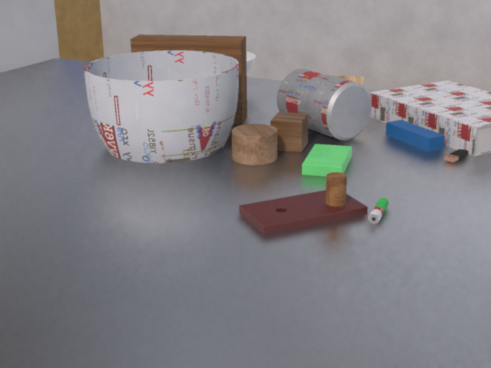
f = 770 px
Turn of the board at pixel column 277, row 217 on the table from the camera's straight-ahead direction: 67 degrees
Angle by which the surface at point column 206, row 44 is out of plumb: 1 degree
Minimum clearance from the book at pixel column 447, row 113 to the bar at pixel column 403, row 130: 1 cm
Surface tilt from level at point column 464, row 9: 90 degrees
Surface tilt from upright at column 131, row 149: 20 degrees
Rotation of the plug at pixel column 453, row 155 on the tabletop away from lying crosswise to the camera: 48 degrees
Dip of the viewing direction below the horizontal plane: 20 degrees
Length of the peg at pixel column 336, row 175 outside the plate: 3 cm
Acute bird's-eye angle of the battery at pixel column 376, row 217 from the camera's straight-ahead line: 21 degrees
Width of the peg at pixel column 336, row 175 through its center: 2 cm
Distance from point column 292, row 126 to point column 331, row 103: 6 cm
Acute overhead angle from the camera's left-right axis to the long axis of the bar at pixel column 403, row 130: 62 degrees
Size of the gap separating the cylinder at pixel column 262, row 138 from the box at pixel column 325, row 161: 4 cm
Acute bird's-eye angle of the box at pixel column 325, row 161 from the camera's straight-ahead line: 16 degrees
